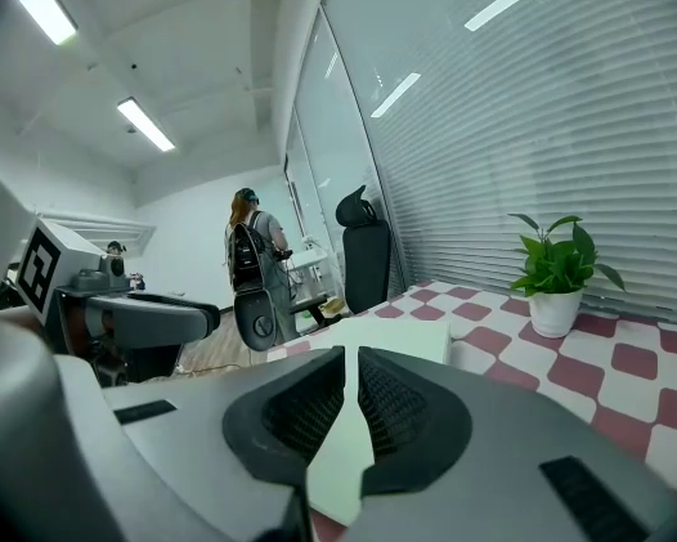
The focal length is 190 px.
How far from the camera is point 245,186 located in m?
3.276

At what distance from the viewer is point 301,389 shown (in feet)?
0.233

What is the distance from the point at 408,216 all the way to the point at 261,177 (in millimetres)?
3487

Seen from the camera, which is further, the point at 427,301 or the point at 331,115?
the point at 331,115

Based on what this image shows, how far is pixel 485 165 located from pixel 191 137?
14.143 feet

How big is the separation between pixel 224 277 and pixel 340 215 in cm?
324.1

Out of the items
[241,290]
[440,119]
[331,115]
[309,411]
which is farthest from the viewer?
[241,290]

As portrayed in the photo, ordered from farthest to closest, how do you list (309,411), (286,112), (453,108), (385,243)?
(286,112) → (385,243) → (453,108) → (309,411)

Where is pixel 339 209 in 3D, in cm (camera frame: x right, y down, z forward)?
(0.2, -34.1, 103.9)

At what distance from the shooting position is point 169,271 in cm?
312.3

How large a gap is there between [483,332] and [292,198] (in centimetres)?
366.8

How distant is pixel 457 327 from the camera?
38.3 centimetres

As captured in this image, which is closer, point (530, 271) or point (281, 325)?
point (530, 271)

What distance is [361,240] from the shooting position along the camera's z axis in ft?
3.113

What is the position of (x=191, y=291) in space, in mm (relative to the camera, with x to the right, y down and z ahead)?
(-2825, 445, 3290)

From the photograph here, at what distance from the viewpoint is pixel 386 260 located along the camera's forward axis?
2.419 ft

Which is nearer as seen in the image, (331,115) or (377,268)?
(377,268)

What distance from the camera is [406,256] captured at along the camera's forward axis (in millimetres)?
862

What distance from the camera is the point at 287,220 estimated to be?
3.563 meters

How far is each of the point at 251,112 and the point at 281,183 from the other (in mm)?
1412

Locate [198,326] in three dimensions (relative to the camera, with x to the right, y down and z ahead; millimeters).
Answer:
(-109, 45, 134)

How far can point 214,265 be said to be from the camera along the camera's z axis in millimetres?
3344

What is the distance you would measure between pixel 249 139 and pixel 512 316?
437.2 centimetres
